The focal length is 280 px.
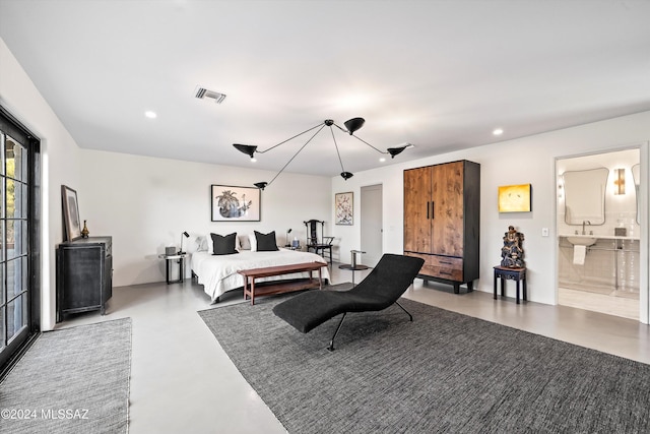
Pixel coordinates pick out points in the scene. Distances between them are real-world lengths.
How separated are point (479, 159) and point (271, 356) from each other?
4615 mm

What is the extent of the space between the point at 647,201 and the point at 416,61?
344 cm

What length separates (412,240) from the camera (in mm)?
5391

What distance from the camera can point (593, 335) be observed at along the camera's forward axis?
306 cm

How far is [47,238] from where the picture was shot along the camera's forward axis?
3084 mm

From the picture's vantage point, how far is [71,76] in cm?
252

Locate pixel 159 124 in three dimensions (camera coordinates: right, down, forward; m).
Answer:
(-2.18, -1.22, 3.75)

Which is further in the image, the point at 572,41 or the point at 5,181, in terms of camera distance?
the point at 5,181

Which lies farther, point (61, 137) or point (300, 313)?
point (61, 137)

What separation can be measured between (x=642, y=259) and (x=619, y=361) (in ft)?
5.86

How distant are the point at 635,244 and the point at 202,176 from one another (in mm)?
8123

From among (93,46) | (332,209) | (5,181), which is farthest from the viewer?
(332,209)

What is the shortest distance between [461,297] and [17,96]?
569 cm

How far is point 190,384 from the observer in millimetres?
2199

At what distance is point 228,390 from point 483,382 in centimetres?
195

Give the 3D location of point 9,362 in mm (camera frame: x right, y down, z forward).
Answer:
(-2722, 1254, 2449)

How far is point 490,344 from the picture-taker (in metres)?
2.85

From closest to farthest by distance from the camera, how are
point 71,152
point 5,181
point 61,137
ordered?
point 5,181
point 61,137
point 71,152

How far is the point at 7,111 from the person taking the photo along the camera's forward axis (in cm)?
231

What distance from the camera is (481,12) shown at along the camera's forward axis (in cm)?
175

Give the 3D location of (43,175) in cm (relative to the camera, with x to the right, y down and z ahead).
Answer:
(-305, -45, 307)

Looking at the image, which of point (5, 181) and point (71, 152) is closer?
point (5, 181)

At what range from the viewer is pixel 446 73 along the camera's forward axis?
8.13 feet
